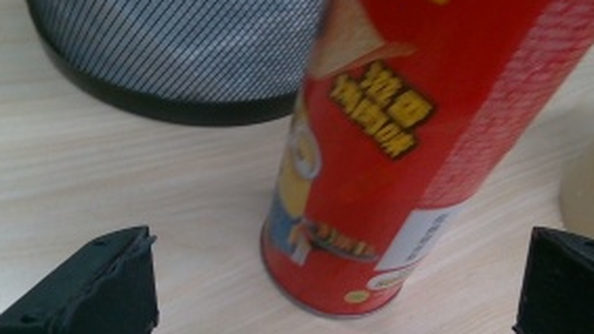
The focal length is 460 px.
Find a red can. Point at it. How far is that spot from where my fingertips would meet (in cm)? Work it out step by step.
Where the fingertips would meet: pixel (339, 259), depth ≈ 11.4 cm
Red can: pixel (446, 53), depth ≈ 9.8 cm
Forward = object depth - fingertip depth = 9.8 - 11.4 = -1.6 cm
Right of the fingertips ≈ 2.2 cm
Down from the fingertips ≈ -4.5 cm
Distance = sqrt(forward^2 + right^2 + down^2) = sqrt((-1.6)^2 + 2.2^2 + (-4.5)^2) = 5.3 cm
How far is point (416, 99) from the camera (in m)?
0.109
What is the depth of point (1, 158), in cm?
20.5
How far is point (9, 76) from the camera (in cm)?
23.6
